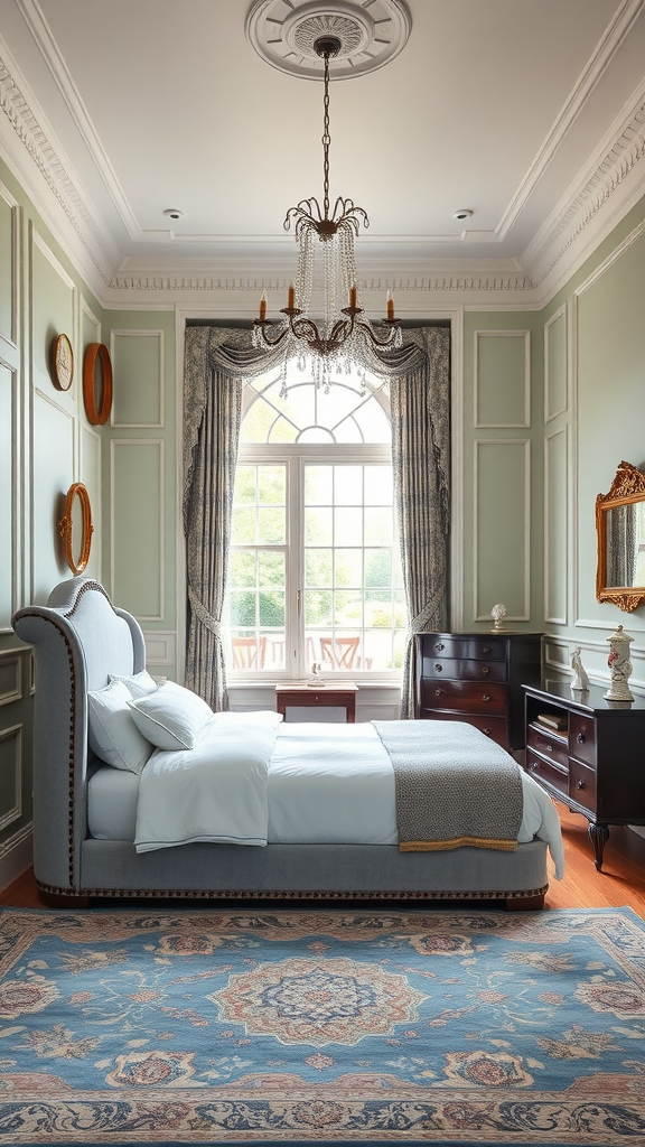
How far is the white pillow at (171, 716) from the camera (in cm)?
364.1
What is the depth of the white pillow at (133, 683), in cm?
423.0
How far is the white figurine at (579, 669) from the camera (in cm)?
452.7
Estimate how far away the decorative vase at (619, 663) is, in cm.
405.5
